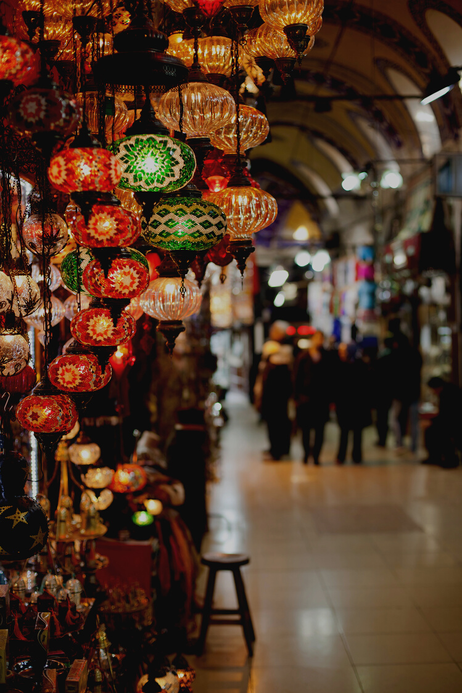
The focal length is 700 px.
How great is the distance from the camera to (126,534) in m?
3.67

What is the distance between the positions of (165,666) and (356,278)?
11.5 meters

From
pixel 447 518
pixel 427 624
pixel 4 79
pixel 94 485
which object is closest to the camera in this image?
pixel 4 79

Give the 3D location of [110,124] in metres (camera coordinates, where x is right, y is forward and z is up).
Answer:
(-0.40, 2.33, 0.74)

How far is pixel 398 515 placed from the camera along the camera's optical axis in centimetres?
654

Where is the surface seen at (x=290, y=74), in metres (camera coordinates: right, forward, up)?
(0.22, 2.56, 1.00)

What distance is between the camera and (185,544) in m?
4.05

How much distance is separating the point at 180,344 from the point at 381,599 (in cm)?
297

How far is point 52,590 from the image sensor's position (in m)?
2.58

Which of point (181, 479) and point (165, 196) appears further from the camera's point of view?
point (181, 479)

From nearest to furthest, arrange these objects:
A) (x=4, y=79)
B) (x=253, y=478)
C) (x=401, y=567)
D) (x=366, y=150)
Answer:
(x=4, y=79), (x=401, y=567), (x=253, y=478), (x=366, y=150)

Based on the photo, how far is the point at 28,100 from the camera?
1520 millimetres

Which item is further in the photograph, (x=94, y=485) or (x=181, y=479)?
(x=181, y=479)

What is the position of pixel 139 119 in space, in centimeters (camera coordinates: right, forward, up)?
(-25, 191, 62)

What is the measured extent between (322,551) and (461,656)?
188 cm

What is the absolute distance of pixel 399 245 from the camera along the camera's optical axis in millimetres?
11547

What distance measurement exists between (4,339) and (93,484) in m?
1.33

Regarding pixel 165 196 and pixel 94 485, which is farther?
pixel 94 485

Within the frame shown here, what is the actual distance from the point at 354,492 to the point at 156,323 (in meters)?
5.15

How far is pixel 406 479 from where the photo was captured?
8016 mm

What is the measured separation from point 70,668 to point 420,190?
1014 cm

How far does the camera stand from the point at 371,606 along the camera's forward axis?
174 inches

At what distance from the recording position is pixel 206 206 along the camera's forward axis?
6.79 ft
